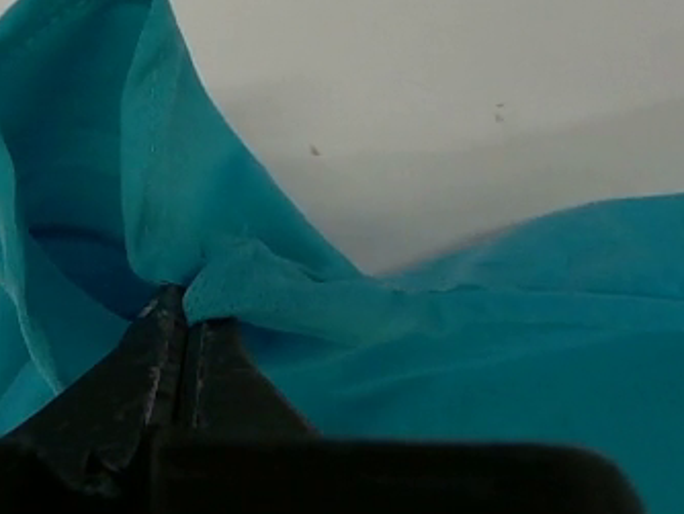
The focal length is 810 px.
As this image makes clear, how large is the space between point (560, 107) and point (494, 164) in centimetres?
4.1

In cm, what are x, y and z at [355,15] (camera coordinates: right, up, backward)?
(0.5, 10.2, -34.0)

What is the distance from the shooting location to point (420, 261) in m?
0.328

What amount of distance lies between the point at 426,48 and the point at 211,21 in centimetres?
9.2

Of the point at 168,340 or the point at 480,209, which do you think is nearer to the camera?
the point at 168,340

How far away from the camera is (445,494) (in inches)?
1.34

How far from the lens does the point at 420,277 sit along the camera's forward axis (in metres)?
0.322

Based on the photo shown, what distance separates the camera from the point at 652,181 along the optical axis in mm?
360

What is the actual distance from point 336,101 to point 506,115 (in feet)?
0.240

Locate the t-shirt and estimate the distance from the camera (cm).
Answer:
(553, 381), 33.0 cm

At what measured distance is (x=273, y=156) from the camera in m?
0.320

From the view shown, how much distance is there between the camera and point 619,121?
362mm

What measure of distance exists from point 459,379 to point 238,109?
0.448 ft

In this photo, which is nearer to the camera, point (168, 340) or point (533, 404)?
point (168, 340)

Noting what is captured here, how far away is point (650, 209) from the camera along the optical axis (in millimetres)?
347

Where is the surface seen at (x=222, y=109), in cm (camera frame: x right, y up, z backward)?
(-4.8, 5.9, -31.9)

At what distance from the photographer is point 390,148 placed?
1.094 feet

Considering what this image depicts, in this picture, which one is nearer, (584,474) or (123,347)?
(584,474)
